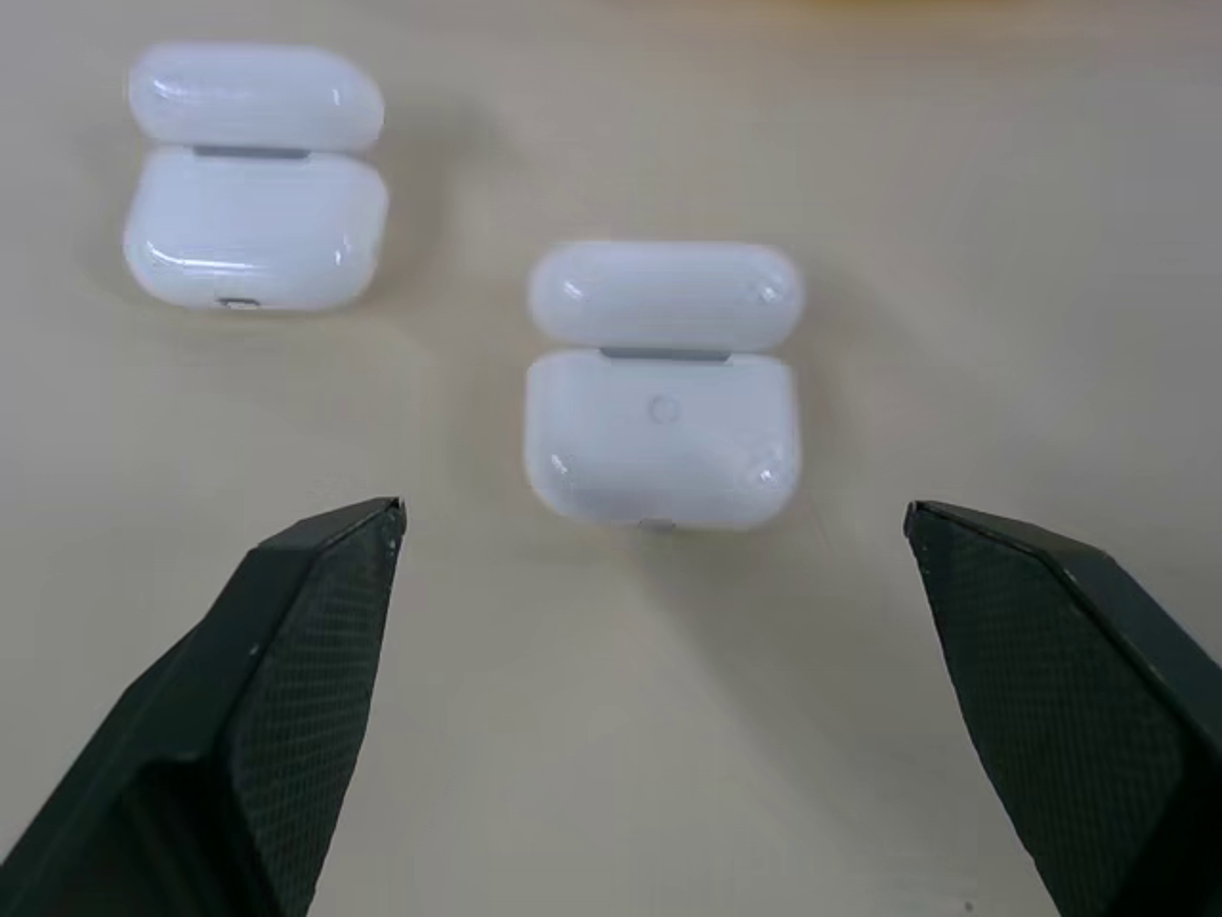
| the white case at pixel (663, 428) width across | 0.05 metres |
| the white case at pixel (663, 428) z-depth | 0.13 metres |
